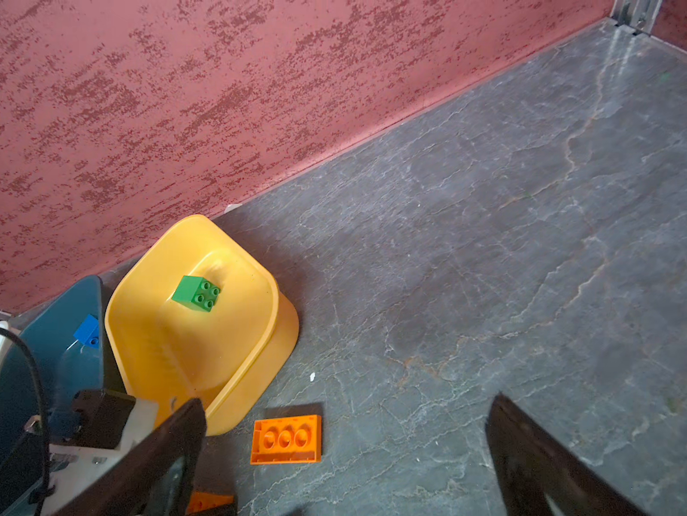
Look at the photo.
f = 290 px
Sweeping sideways from the photo's centre, which direction gets you to the green lego at (197, 293) before you hit the edge, left or right? left
In the camera image, with column numbers increasing rightward, does the orange lego at (285, 437) have a larger or smaller column number than the gripper? smaller
In an upside-down mirrored copy of this picture, flipped only top to bottom, which half holds the yellow tub at (214, 355): left or right? left
